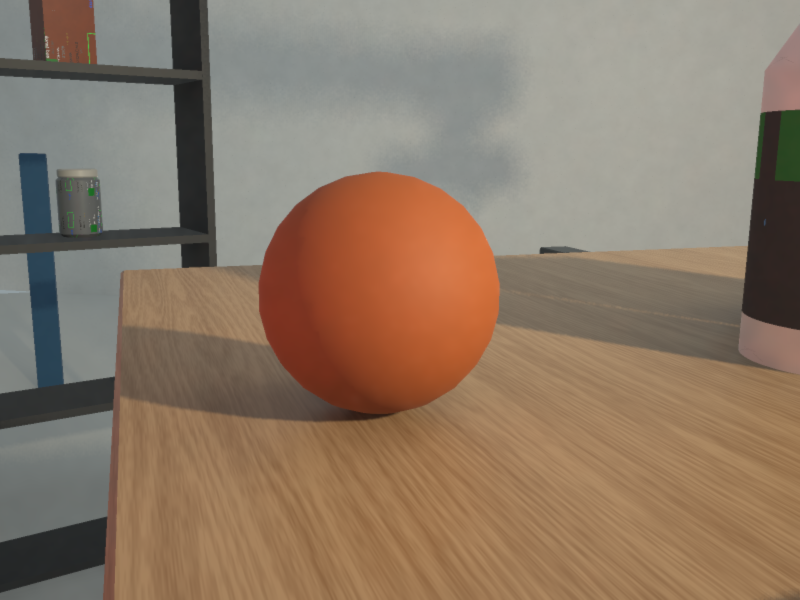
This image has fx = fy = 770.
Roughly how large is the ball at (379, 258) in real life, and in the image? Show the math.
Physical span ~ 6.3 cm
Endpoints: (379, 172), (379, 413)
Apparent span = 413 - 172 = 241 px
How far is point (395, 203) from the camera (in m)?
0.192
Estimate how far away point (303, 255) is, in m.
0.190
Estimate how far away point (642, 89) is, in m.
3.459
